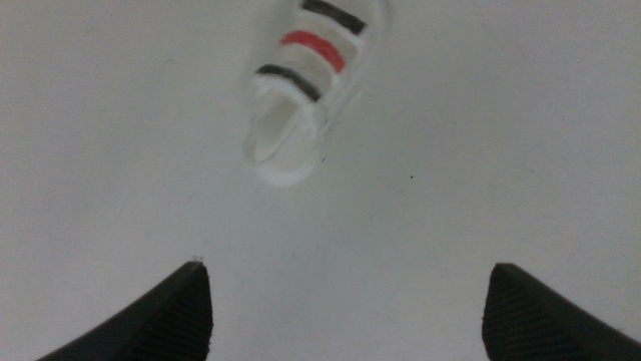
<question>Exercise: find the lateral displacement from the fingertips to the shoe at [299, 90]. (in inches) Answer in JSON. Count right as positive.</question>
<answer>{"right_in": -0.7}</answer>
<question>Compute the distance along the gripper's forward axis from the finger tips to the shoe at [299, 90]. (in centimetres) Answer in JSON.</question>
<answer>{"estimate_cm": 13.0}</answer>
